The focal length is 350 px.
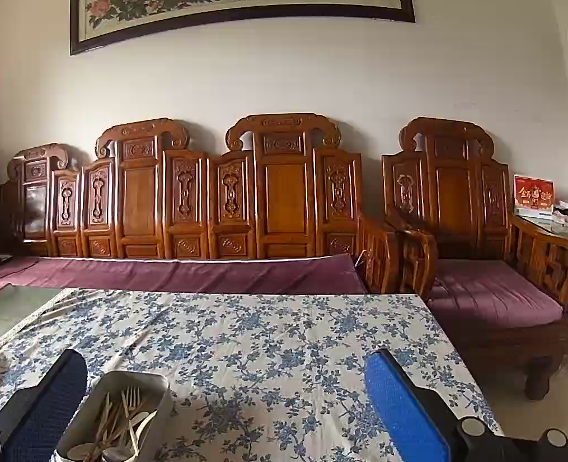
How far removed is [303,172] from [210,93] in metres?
0.58

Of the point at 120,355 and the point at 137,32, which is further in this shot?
the point at 137,32

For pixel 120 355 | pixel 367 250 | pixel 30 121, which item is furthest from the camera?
pixel 30 121

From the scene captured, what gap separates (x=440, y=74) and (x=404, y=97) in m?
0.24

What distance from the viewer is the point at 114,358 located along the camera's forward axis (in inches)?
24.03

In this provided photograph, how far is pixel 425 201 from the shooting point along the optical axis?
150.8cm

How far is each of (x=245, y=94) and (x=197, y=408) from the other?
1.40m

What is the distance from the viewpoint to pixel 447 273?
1.26 metres

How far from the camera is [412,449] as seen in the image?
0.07 m

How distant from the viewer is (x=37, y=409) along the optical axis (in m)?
0.06

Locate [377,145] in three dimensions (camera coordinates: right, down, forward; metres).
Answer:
(0.448, -0.401, 1.559)

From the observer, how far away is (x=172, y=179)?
1.56 m

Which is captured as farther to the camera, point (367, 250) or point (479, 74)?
point (479, 74)

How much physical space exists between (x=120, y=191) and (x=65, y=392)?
1.70 m

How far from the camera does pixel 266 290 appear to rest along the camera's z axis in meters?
1.20

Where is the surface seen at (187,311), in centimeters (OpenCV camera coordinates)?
(-23.9, 20.0, 82.3)

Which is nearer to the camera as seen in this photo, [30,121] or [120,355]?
[120,355]

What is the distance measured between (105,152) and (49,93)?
58.3cm

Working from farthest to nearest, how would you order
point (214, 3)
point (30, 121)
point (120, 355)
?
1. point (30, 121)
2. point (214, 3)
3. point (120, 355)

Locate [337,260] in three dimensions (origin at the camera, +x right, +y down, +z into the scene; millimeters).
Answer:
(228, 123, 1456)

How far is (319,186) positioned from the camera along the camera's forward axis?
1.53 m

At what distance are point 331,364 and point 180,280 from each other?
0.83 meters

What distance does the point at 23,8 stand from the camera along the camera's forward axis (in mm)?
1391
